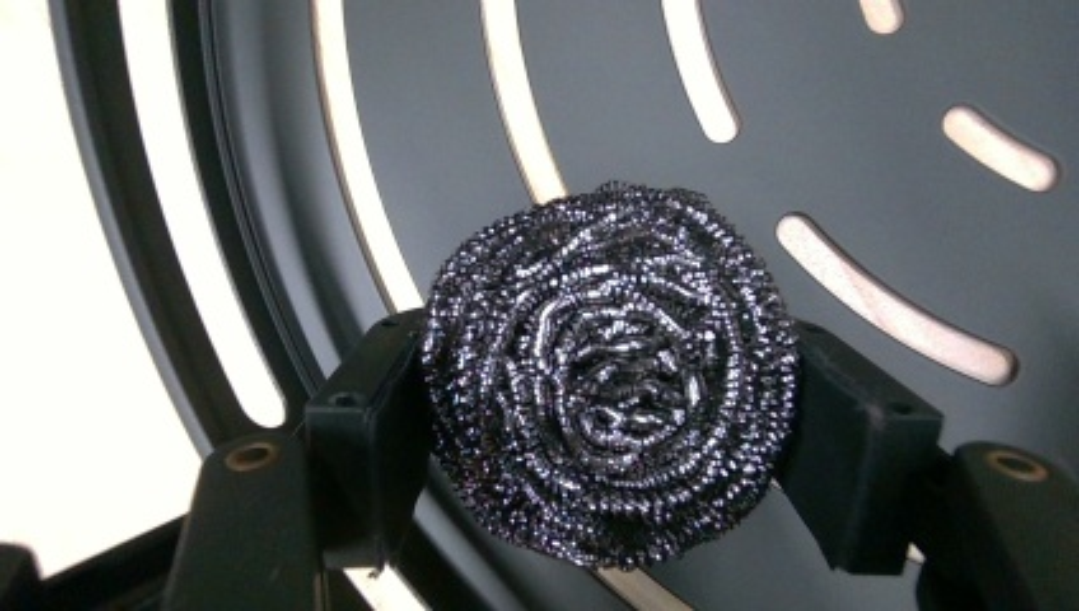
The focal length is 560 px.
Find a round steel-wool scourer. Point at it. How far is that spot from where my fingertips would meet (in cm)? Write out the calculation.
Where the fingertips would meet: at (582, 337), depth ≈ 11.2 cm
Round steel-wool scourer: at (612, 355), depth ≈ 6.3 cm
Ahead = object depth − fingertip depth = 6.3 − 11.2 = -4.9 cm
Right of the fingertips ≈ 0.0 cm
Down from the fingertips ≈ -0.1 cm
Total distance = √(ahead² + right² + down²) = √((-4.9)² + 0.0² + (-0.1)²) = 4.9 cm
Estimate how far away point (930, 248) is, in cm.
11.8
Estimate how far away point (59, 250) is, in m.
0.139
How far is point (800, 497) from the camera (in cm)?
7.8
